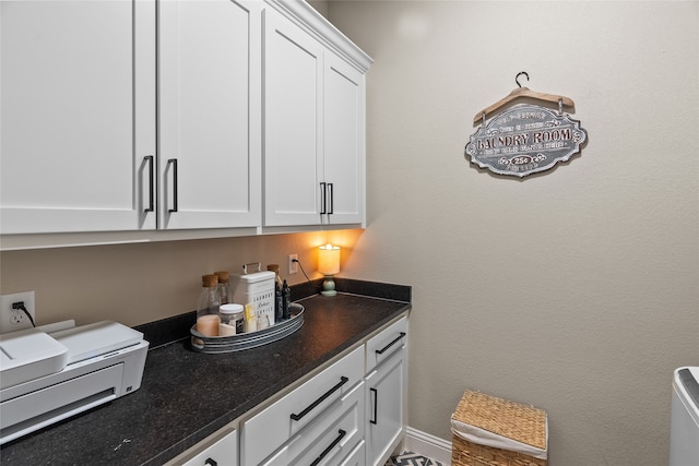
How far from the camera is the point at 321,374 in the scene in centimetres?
125

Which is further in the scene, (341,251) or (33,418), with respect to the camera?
(341,251)

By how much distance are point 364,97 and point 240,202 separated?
1.15m

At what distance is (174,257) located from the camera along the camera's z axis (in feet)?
4.61

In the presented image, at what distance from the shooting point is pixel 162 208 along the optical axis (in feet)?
3.36

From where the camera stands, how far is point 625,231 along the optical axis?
1.48m

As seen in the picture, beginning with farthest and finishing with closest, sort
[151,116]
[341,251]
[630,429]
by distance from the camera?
[341,251] → [630,429] → [151,116]

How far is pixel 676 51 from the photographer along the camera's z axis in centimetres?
138

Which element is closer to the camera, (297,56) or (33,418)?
(33,418)

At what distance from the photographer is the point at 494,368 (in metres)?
1.79

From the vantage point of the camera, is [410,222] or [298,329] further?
[410,222]

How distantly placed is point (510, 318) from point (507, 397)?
0.41 meters

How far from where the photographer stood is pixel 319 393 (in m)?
1.24

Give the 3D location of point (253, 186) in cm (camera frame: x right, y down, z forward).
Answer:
(-37, -18, 133)

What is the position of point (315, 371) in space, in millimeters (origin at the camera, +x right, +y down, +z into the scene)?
(-121, 488, 1224)

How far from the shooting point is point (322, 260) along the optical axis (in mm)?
2133

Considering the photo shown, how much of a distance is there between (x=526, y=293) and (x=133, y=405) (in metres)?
1.64

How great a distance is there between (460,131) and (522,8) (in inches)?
24.2

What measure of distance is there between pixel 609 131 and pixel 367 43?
136 cm

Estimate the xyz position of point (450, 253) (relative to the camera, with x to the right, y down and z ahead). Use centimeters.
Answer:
(54, 11, 187)

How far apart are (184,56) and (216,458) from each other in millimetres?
1150

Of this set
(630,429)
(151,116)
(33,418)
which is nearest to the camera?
(33,418)

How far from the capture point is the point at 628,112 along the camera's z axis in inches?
57.4
